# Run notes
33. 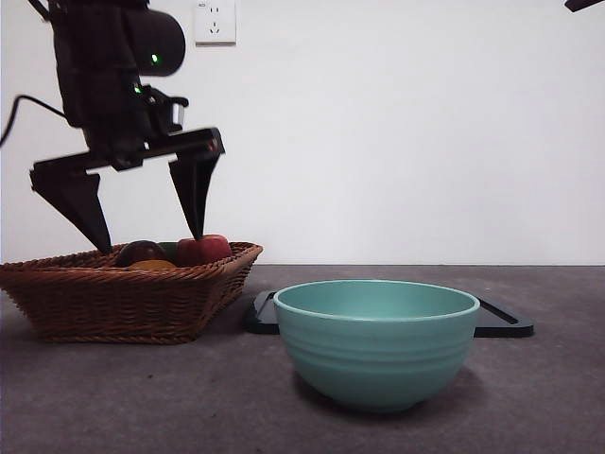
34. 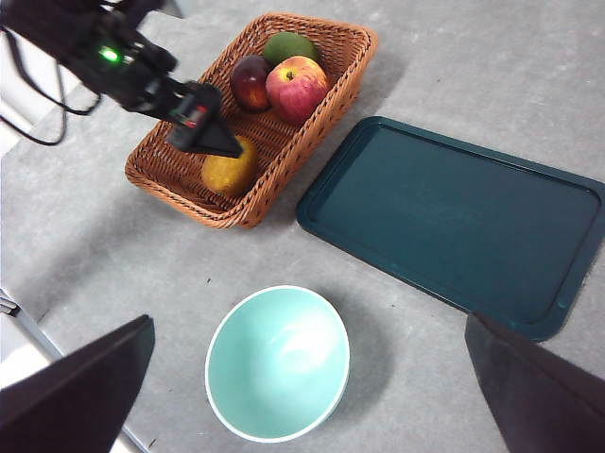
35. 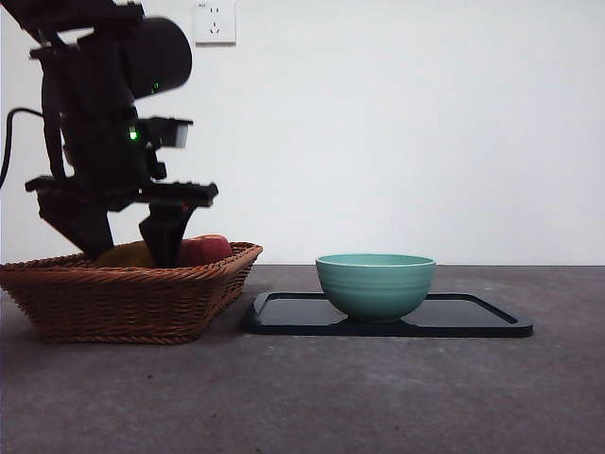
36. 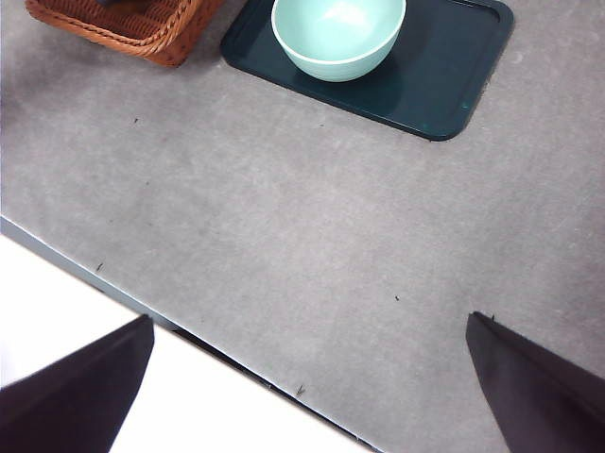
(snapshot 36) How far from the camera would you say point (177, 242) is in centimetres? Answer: ~39.7 centimetres
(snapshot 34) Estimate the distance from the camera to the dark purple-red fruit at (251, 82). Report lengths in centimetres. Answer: ~50.7 centimetres
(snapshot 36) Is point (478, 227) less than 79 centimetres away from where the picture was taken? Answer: yes
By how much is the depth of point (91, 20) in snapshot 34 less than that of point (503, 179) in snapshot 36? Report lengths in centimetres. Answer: 5.3 centimetres
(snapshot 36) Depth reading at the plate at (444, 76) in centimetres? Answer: ~40.8 centimetres
